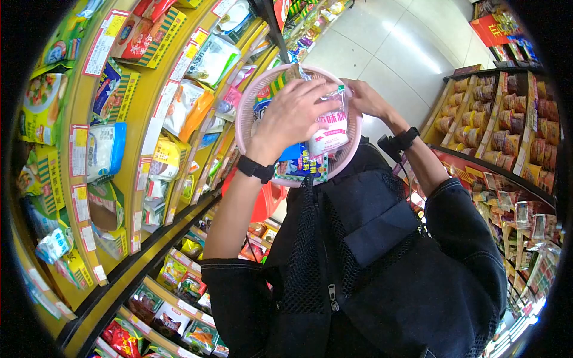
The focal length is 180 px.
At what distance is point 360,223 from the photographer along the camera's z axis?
286 mm

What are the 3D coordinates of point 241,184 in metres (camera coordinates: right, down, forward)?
(-0.075, -0.002, 0.288)

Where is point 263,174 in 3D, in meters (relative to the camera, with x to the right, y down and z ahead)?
(-0.041, -0.020, 0.303)

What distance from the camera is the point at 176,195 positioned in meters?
0.622

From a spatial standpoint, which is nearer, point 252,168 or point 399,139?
point 252,168

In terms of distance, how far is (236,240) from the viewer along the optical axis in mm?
303

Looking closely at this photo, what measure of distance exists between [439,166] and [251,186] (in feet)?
1.224

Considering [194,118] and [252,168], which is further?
[194,118]

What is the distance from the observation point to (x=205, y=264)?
0.291m

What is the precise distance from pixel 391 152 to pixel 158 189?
719 millimetres

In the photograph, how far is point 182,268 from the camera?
2.321ft

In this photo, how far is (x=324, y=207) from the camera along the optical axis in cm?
34.2

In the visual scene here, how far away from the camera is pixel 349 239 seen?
0.269m

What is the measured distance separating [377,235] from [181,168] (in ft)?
1.873

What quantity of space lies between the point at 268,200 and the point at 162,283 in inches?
29.73

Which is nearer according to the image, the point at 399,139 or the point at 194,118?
the point at 399,139

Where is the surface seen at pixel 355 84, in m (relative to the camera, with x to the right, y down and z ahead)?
(0.145, -0.219, 0.334)

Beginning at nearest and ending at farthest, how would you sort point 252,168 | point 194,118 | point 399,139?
point 252,168 < point 399,139 < point 194,118

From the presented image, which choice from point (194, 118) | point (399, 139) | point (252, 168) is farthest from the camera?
point (194, 118)

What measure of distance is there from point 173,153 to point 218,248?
34.7 cm

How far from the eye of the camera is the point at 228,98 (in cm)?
62.1

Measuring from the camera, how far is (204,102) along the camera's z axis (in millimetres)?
406

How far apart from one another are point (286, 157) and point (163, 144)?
1.187 feet
